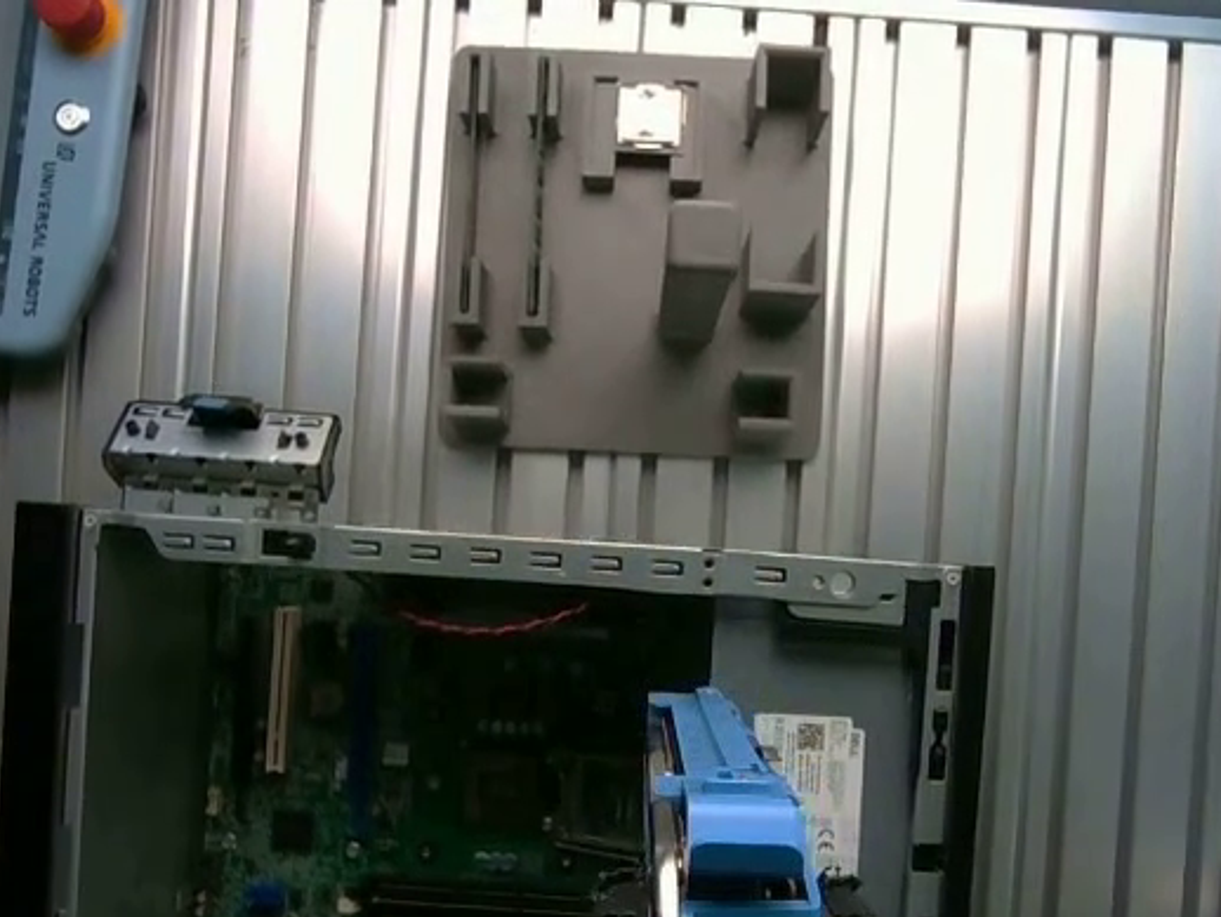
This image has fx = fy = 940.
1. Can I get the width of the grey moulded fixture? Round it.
20 cm
